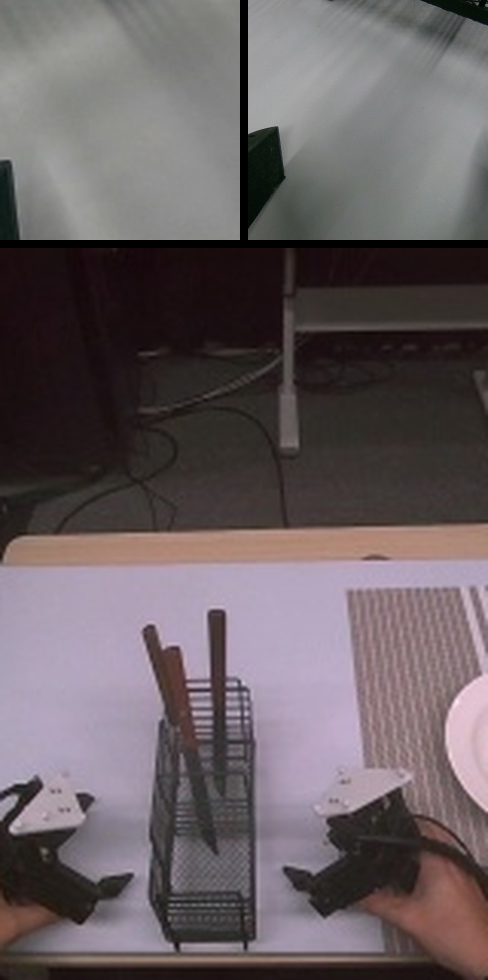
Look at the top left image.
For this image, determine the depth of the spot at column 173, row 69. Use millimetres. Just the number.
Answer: 118
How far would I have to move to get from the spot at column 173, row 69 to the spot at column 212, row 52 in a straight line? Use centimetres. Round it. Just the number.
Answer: 1
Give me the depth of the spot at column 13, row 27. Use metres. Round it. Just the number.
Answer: 0.13
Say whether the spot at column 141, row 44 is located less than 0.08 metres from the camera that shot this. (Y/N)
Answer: N
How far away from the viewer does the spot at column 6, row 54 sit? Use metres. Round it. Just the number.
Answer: 0.13
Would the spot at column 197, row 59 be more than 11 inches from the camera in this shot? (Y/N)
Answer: N
